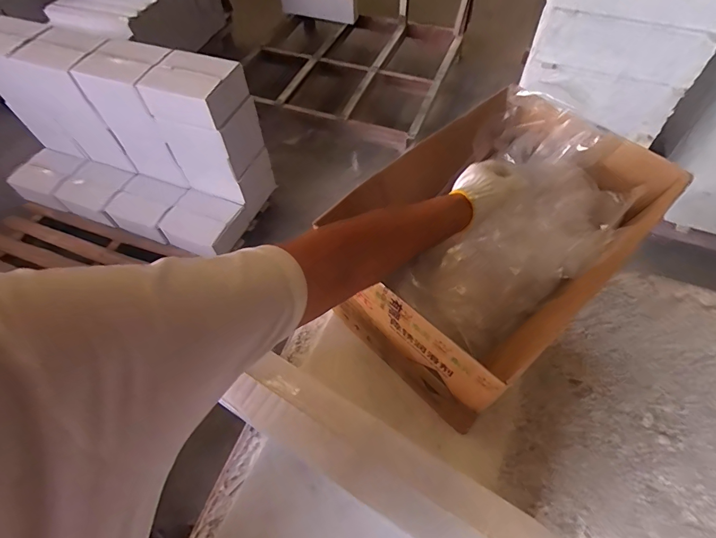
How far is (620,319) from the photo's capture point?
665 millimetres

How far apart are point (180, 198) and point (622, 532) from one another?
170.5 cm

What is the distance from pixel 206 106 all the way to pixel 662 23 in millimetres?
1396

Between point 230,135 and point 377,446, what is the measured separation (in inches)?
52.70

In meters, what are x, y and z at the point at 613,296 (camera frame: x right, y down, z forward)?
(0.436, 0.048, 0.690)

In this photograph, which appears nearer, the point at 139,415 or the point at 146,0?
the point at 139,415

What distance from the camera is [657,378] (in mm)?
602

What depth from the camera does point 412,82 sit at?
2.236m

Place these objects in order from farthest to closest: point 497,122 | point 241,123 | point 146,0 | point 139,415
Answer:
point 146,0, point 241,123, point 497,122, point 139,415

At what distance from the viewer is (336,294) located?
0.363 meters

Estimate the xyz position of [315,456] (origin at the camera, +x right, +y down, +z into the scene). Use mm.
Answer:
(-43, 191, 411)

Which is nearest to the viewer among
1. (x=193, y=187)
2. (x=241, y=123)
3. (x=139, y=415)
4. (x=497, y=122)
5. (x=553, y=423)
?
(x=139, y=415)

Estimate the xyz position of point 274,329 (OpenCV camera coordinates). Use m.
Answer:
(-0.058, 0.042, 0.282)

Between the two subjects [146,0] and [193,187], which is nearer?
[193,187]

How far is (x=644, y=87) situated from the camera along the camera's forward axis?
127.8cm

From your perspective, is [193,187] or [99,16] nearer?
[193,187]

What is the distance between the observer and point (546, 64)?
1.323 m

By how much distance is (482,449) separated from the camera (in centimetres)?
56.0

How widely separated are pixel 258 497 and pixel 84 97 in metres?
1.637

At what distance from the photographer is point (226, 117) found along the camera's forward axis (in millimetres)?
1405

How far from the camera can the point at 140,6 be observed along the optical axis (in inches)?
83.90

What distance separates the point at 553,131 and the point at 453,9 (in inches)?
90.29

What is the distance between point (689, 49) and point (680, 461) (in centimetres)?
120.7
